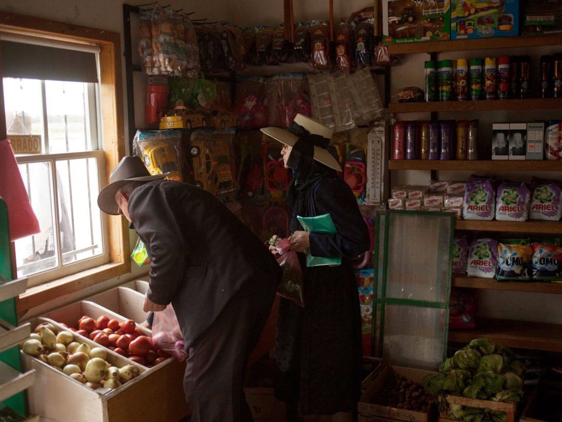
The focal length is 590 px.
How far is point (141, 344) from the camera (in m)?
2.801
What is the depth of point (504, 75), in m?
3.584
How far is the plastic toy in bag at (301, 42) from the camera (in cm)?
423.4
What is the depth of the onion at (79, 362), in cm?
259.4
